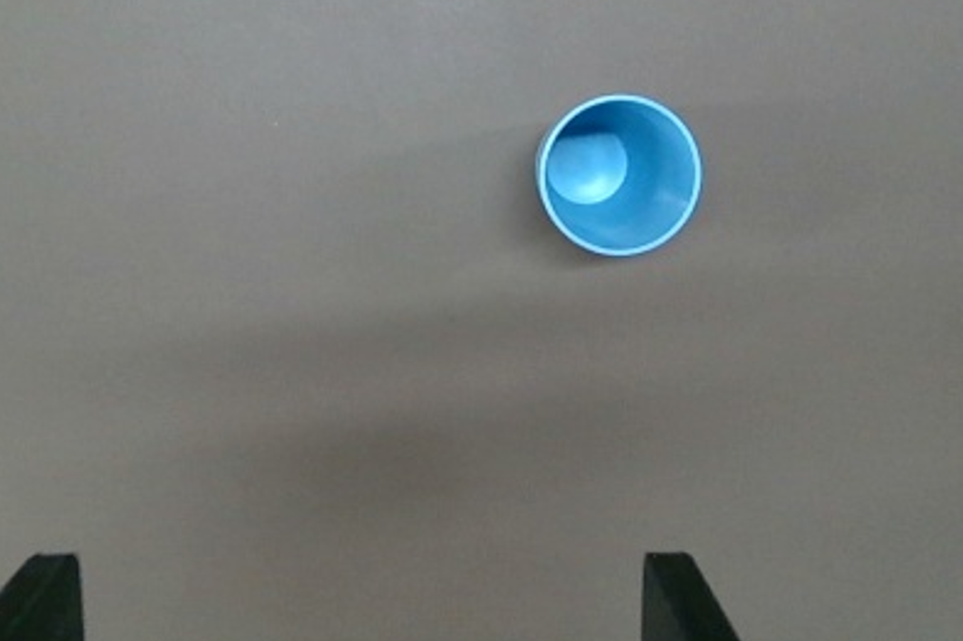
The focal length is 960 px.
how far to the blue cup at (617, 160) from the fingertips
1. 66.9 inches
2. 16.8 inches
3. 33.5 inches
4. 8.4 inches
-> 2
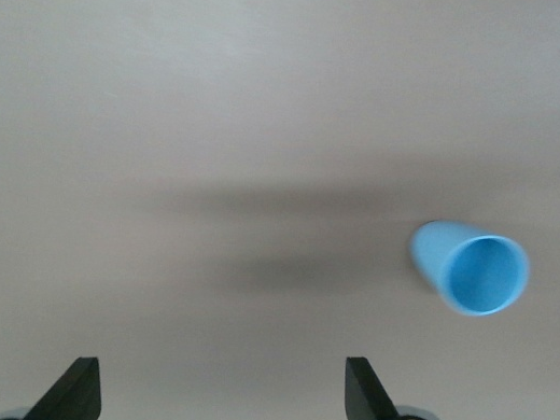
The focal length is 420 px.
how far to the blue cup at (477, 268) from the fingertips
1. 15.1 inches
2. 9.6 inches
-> 1
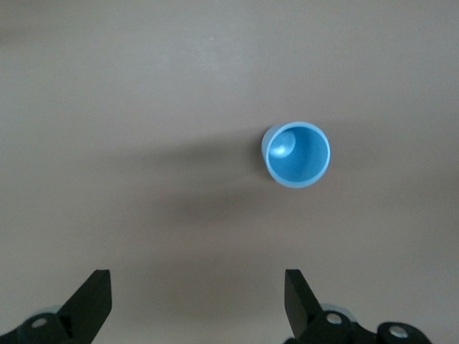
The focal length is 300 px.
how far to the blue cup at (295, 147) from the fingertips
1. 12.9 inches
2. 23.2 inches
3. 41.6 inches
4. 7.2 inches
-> 1
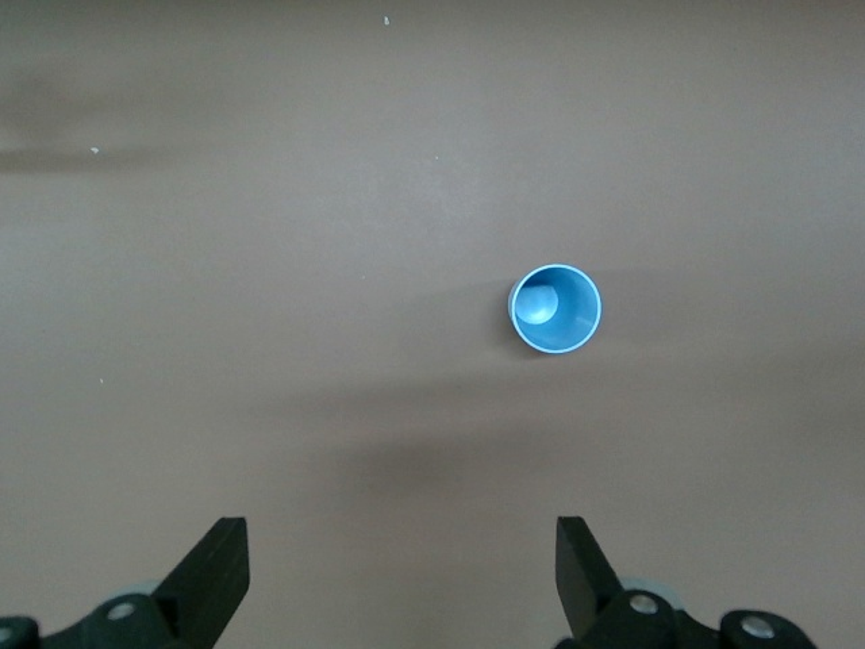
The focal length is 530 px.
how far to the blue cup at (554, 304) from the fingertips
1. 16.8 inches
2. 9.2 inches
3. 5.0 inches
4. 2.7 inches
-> 1
